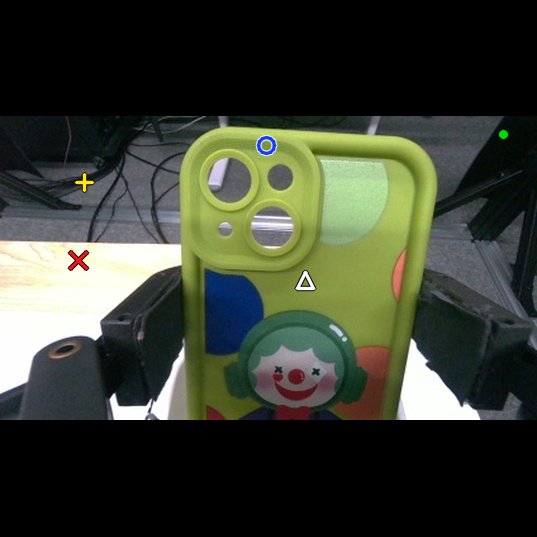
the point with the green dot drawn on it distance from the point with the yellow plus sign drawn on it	1.69 m
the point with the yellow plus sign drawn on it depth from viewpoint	1.32 m
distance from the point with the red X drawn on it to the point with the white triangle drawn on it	0.31 m
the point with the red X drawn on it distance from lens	0.30 m
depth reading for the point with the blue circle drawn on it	0.07 m
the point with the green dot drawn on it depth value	0.85 m
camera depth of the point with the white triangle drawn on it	0.08 m
